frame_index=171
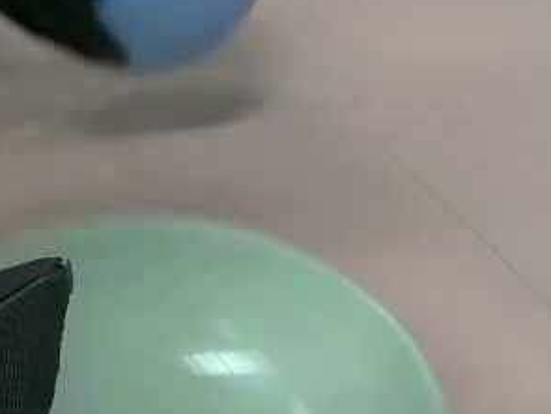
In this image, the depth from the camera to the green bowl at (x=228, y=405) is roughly 9.9in.
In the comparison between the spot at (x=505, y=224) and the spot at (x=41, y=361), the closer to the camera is the spot at (x=41, y=361).
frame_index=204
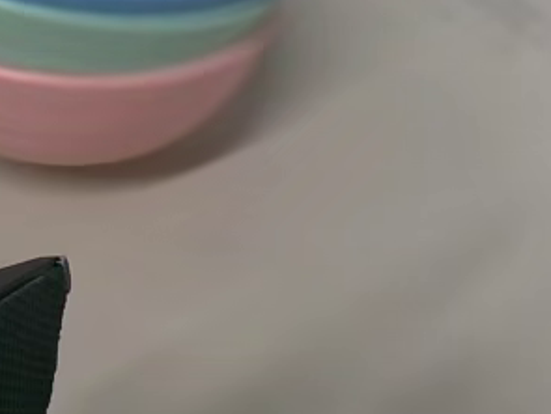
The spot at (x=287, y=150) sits 10.4in from the camera.
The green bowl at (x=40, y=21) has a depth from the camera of 6.7in.
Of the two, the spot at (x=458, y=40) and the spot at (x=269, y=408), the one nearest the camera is the spot at (x=269, y=408).
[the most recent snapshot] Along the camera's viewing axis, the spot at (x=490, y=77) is 12.6in out.
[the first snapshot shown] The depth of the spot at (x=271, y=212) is 13.6in.
